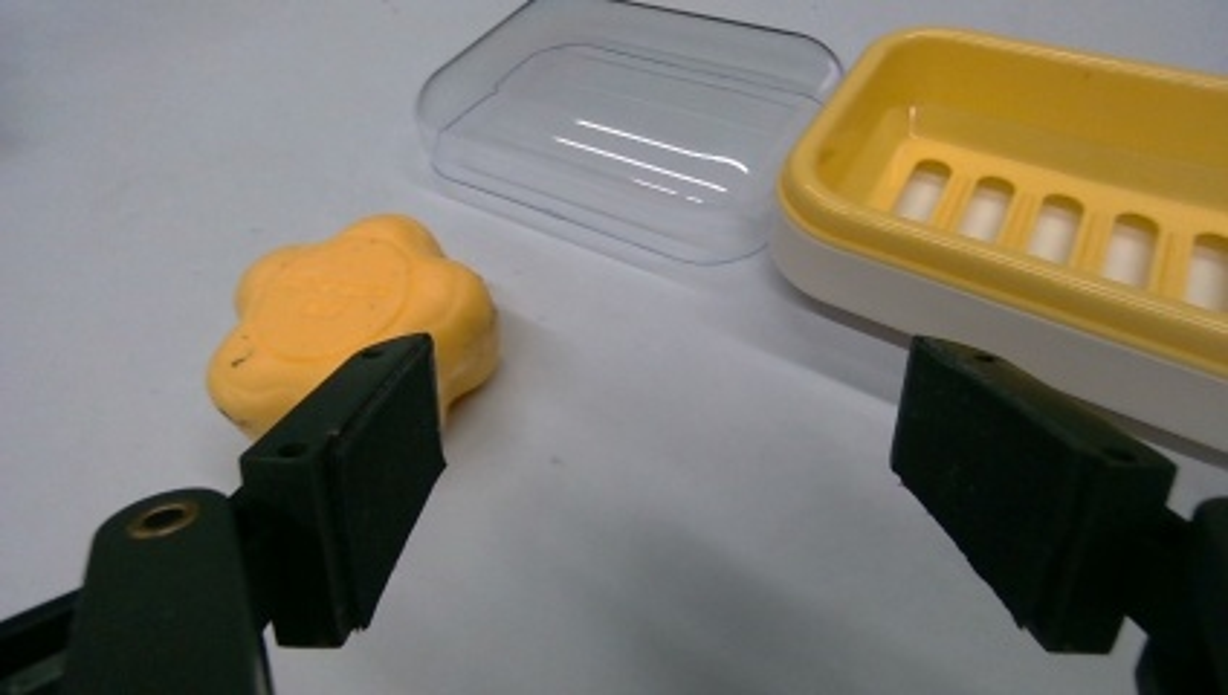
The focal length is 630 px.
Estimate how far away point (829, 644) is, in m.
0.120
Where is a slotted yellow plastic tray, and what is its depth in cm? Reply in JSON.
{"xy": [1009, 166], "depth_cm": 18.1}
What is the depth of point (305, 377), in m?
0.129
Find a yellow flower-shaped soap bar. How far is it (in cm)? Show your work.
Pixel: (343, 293)
Edges: (226, 337), (490, 304)
Apparent size = sqrt((490 - 226)^2 + (337 - 304)^2) = 266 px
Real size: about 5.7 cm
Distance from the camera = focal length * real size / apparent size = 630 * 5.7 / 266 = 13.5 cm
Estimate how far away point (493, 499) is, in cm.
14.4
